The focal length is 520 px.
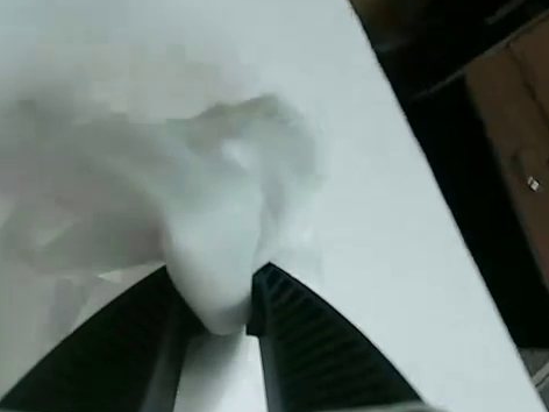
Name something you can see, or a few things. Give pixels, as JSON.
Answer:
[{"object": "white shirt", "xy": [161, 171]}]

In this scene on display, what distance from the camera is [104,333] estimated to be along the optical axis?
0.102 metres

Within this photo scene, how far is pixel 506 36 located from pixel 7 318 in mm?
1080

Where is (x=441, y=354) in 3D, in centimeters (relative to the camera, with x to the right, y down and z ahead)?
(11.9, 10.6, 38.4)

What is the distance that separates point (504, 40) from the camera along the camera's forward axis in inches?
42.20

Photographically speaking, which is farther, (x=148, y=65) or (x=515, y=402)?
(x=515, y=402)

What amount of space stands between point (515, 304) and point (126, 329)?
3.415ft

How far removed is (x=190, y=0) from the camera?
1.184 feet

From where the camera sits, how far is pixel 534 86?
3.435ft

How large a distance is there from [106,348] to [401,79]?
142.1 cm

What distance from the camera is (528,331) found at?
0.991m

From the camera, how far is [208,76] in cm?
35.2

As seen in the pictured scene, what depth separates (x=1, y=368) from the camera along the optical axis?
25.6cm

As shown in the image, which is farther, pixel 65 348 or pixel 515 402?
pixel 515 402

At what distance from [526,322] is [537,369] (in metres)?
0.471

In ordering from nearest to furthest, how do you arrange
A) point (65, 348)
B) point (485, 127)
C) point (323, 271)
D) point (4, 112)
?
point (65, 348) → point (4, 112) → point (323, 271) → point (485, 127)

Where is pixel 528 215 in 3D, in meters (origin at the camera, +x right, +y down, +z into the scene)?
(0.526, 0.020, 1.117)

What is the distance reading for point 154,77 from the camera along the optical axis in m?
0.334
